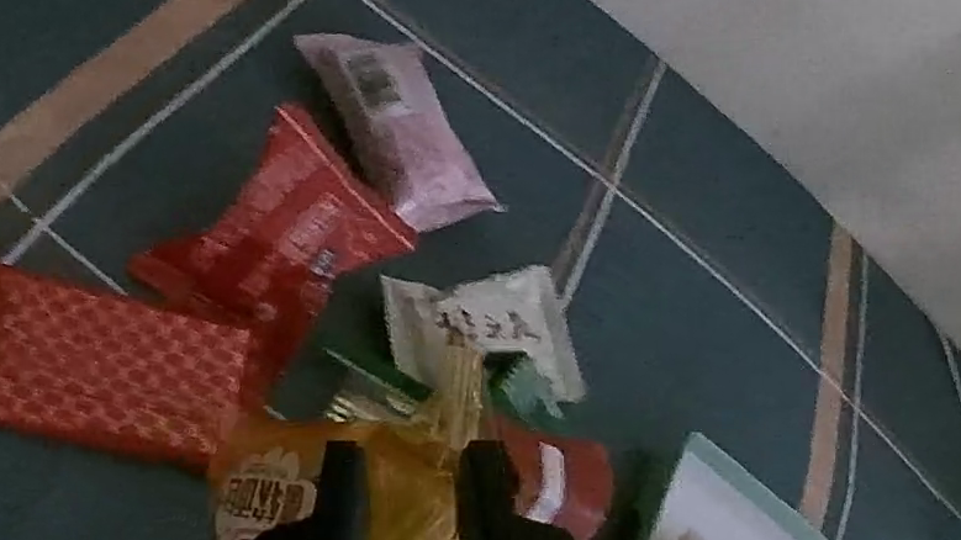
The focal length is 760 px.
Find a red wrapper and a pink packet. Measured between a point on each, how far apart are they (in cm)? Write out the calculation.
Red wrapper: pixel (306, 221), depth: about 26.8 cm
Pink packet: pixel (408, 149), depth: about 32.2 cm
Offset across the image: about 5.0 cm
Depth offset = 32.2 - 26.8 = 5.4 cm
Distance = sqrt(offset across the image^2 + depth offset^2) = sqrt(5.0^2 + 5.4^2) = 7.4 cm
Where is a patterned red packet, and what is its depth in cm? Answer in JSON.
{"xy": [38, 355], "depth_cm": 23.9}
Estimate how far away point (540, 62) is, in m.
0.441
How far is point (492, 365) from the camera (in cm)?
27.6
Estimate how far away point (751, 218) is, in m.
0.471
